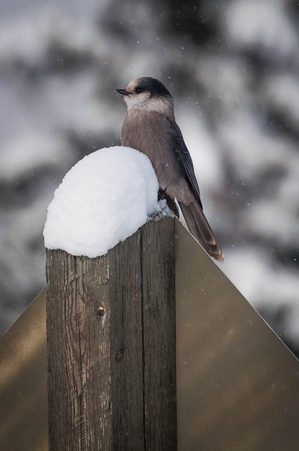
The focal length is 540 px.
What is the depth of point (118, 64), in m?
0.89
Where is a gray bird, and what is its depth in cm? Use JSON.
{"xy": [166, 153], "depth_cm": 65.4}
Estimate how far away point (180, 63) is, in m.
0.90
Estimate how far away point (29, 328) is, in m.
0.54
